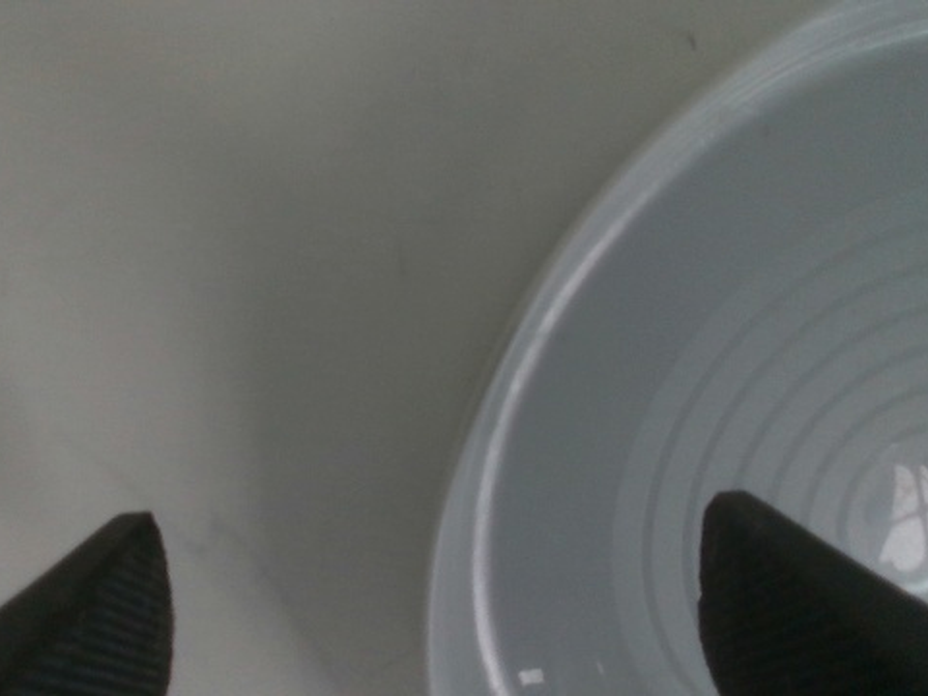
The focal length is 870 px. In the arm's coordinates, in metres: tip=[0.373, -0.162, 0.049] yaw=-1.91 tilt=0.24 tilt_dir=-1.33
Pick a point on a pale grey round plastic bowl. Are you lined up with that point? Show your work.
Pale grey round plastic bowl: pixel (760, 387)
Going straight down, the gripper lands at: (418, 501)
Error right in the picture ≈ 0.058 m
Error up in the picture ≈ 0.013 m
Picture right, in the arm's axes = (cos(yaw), sin(yaw)) = (cos(-1.91), sin(-1.91)) = (-0.333, -0.943)
Picture up, in the arm's axes = (-sin(yaw), cos(yaw)) = (0.943, -0.333)
Move = error right × picture right + error up × picture up = 0.058 × (-0.333, -0.943) + 0.013 × (0.943, -0.333) = (-0.007, -0.059) m
Goal = tip + move = (0.373, -0.162) + (-0.007, -0.059) = (0.366, -0.221) m
Distance to move = √((-0.007)² + (-0.059)²) = 0.059 m
Lined up (within 0.02 m)? 0.059 ≥ 0.02, so no
